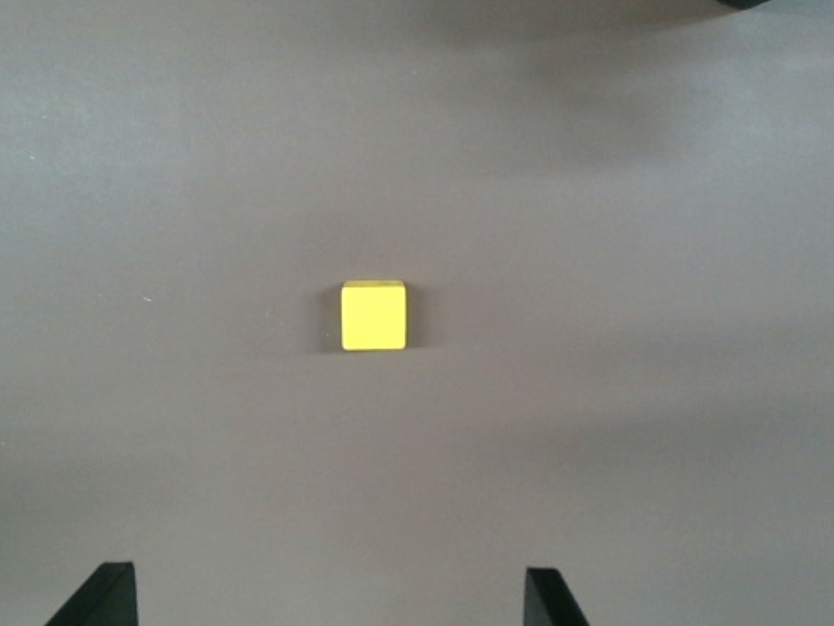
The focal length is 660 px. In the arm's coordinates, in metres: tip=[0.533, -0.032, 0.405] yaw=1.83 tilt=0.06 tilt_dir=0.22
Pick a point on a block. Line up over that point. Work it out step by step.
Block: pixel (373, 315)
Where the gripper would land: (363, 338)
Offset right in the picture ≈ 0.009 m
Offset up in the picture ≈ 0.018 m
Picture right, in the arm's axes = (cos(yaw), sin(yaw)) = (cos(1.83), sin(1.83)) = (-0.256, 0.967)
Picture up, in the arm's axes = (-sin(yaw), cos(yaw)) = (-0.967, -0.256)
Move = offset right × picture right + offset up × picture up = 0.009 × (-0.256, 0.967) + 0.018 × (-0.967, -0.256) = (-0.020, 0.004) m
Target = tip + move = (0.533, -0.032) + (-0.020, 0.004) = (0.513, -0.028) m
Length of the move = √((-0.020)² + 0.004²) = 0.02040 m
Lined up before the move (within 0.02 m)? 0.02040 ≥ 0.02, so no
